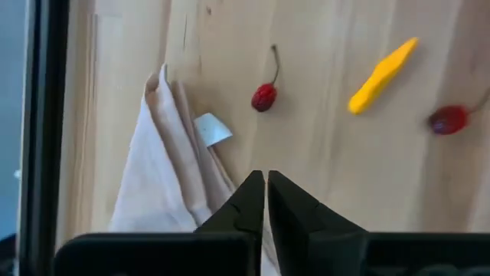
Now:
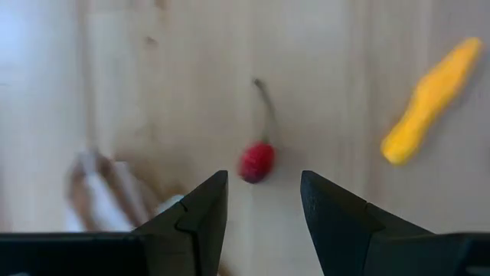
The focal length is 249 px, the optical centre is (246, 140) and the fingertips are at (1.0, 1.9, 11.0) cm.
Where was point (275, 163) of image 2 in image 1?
[276, 100]
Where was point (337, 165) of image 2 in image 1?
[317, 109]
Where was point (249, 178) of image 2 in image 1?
[258, 108]
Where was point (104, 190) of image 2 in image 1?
[167, 95]
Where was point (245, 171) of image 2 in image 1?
[256, 103]
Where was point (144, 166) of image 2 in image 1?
[190, 90]
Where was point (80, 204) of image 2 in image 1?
[150, 103]
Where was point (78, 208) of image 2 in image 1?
[149, 105]
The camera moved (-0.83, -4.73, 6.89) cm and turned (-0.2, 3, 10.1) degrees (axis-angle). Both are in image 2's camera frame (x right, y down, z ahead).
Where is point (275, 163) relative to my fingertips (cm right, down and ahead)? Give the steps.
Match in image 1: (276, 100)
Lens distortion: small
Without the rotation = (276, 100) rotated by (0.2, -3, -10.1) degrees = (255, 96)
Parallax in y = 96 - 163 = -67 px
Pixels from centre = 96 - 140 = -44 px
Depth = (focal length · move down - pixels from centre · move ahead) / parallax = (249 · (-4.73) - (-44) · 6.89) / (-67) = (-1177.77 - (-303.16)) / (-67) = -874.61 / (-67) = 13.1 cm
Right of the camera = (x - centre x) · depth / focal length = (275 - 246) · 13.1 / 249 = 1.5 cm
Down from the camera = (y - centre y) · depth / focal length = (163 - 140) · 13.1 / 249 = 1.2 cm
From the fingertips = (right, down, depth) - fingertips = (1.5, 1.2, 13.1) - (1.0, 1.9, 11.0) = (0.5, -0.7, 2.1) cm
Between the fingers? no
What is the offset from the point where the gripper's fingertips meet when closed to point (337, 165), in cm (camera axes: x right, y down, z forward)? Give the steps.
Match in image 1: (317, 109)
Lens distortion: small
Without the rotation = (317, 109) rotated by (0.2, -3, -10.1) degrees = (297, 98)
Parallax in y = 98 - 165 = -67 px
Pixels from centre = 98 - 140 = -42 px
Depth = (focal length · move down - pixels from centre · move ahead) / parallax = (249 · (-4.73) - (-42) · 6.89) / (-67) = (-1177.77 - (-289.38)) / (-67) = -888.39 / (-67) = 13.3 cm
Right of the camera = (x - centre x) · depth / focal length = (337 - 246) · 13.3 / 249 = 4.9 cm
Down from the camera = (y - centre y) · depth / focal length = (165 - 140) · 13.3 / 249 = 1.3 cm
From the fingertips = (right, down, depth) - fingertips = (4.9, 1.3, 13.3) - (1.0, 1.9, 11.0) = (3.9, -0.6, 2.3) cm
Between the fingers? no
